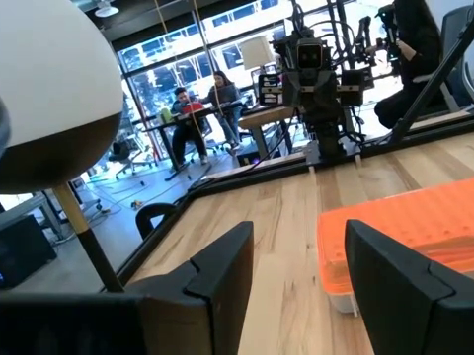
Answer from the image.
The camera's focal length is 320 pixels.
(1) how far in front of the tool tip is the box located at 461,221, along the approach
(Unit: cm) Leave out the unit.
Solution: 17.3
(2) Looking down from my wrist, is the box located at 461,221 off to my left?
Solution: No.
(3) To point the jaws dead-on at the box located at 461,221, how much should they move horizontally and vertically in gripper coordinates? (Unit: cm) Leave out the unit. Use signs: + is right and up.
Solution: 16.9, -8.3
